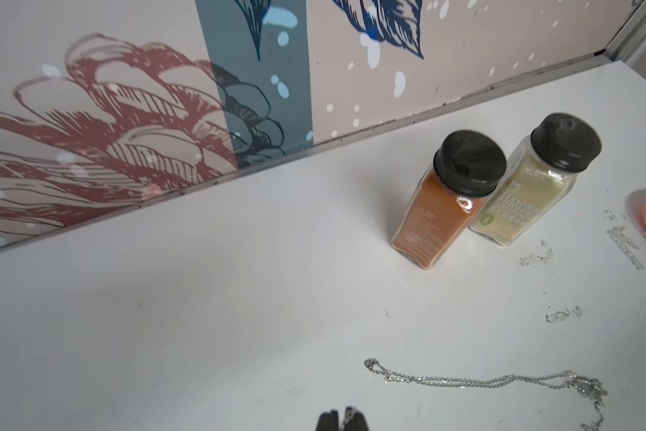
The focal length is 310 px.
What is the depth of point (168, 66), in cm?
23.0
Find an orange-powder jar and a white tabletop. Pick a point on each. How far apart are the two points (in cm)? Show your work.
Orange-powder jar: at (434, 215), depth ≈ 21.7 cm
White tabletop: at (140, 363), depth ≈ 21.4 cm
Offset across the image ≈ 22.7 cm
Depth offset = 21.7 − 21.4 = 0.3 cm
Total distance = √(offset across the image² + depth offset²) = √(22.7² + 0.3²) = 22.7 cm
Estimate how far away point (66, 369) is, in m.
0.207
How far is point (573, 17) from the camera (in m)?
0.424
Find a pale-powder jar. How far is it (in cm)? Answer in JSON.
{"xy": [520, 202], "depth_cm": 24.7}
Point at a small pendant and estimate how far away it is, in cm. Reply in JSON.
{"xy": [488, 383], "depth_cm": 23.5}
